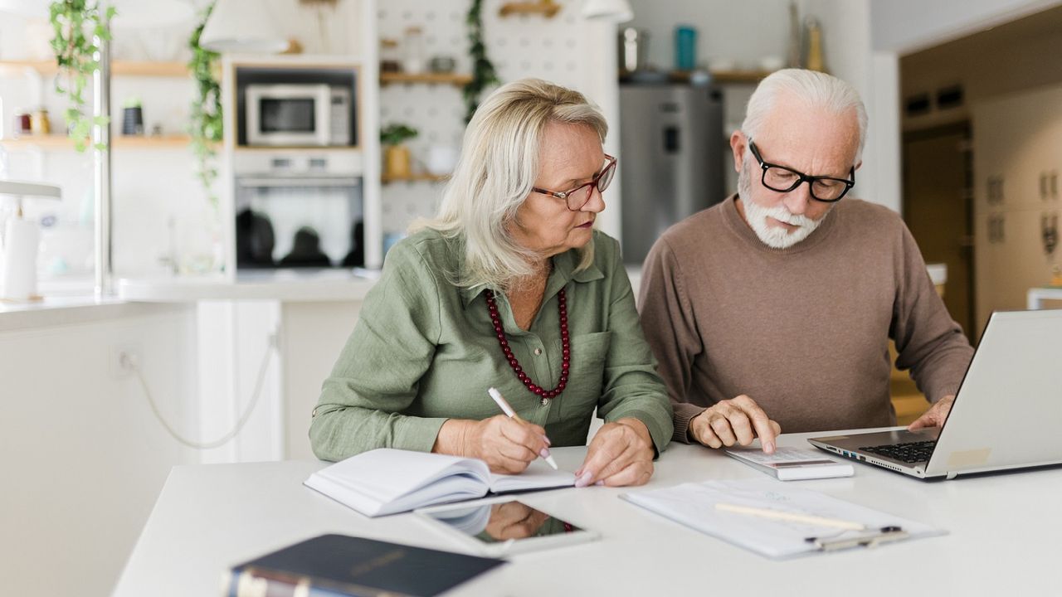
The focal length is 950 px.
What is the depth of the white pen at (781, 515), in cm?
103.6
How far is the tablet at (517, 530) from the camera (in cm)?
101.8
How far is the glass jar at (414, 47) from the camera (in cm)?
537.5
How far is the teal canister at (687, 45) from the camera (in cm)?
587.9
